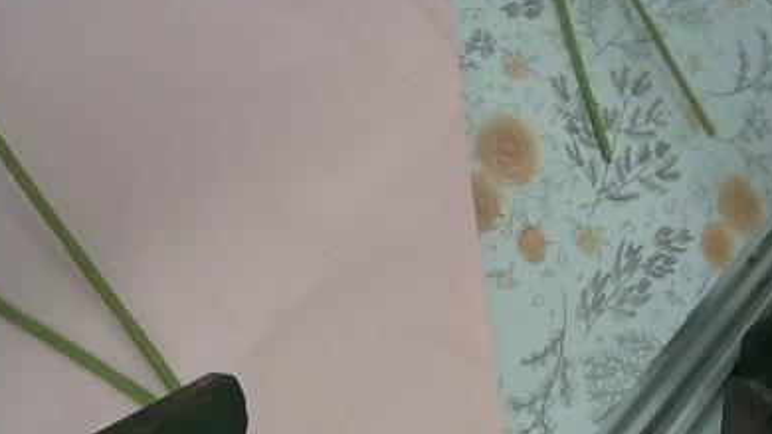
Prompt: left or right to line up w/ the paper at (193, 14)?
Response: left

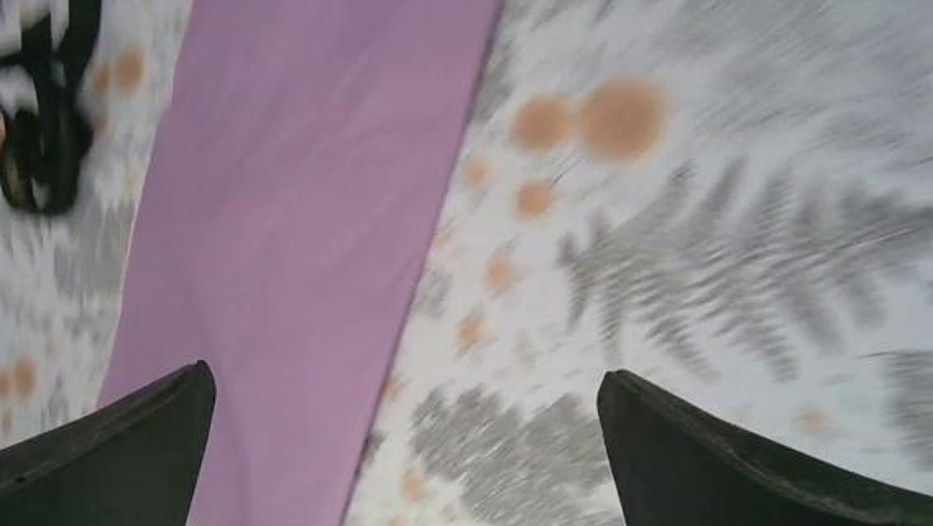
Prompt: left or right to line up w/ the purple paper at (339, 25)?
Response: left

